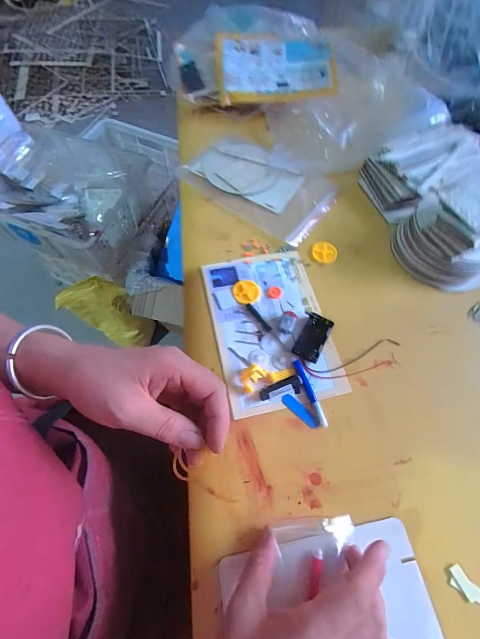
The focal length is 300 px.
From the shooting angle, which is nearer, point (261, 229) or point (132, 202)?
point (261, 229)

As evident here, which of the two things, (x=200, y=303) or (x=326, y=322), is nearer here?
(x=326, y=322)

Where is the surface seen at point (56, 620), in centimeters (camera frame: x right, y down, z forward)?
(-12.7, 20.7, 20.7)

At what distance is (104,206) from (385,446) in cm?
95.5

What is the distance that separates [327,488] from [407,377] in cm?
15.9

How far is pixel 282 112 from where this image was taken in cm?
51.5

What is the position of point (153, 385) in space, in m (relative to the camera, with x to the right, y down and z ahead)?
(-0.066, 0.051, 0.232)

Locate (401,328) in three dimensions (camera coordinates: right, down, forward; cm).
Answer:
(20.3, 1.2, 38.0)

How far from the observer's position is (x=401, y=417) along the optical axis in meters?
0.338

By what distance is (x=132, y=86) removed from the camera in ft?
6.205

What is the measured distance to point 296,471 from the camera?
1.014 feet

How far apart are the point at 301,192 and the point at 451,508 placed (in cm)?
44.0

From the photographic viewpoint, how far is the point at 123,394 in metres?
0.219

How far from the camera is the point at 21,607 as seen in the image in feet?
0.606

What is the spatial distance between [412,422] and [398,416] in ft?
0.049

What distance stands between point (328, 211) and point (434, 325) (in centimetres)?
22.3

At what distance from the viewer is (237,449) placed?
0.314m

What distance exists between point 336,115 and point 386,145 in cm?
10.5

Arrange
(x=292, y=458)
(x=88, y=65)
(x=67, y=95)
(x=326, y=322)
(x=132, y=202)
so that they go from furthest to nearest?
(x=88, y=65)
(x=67, y=95)
(x=132, y=202)
(x=326, y=322)
(x=292, y=458)

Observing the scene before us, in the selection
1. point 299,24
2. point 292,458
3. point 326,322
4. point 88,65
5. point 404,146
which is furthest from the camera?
point 88,65

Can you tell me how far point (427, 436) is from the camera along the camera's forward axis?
0.330 meters

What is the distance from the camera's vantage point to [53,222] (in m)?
0.794

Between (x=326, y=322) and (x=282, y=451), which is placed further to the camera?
(x=326, y=322)
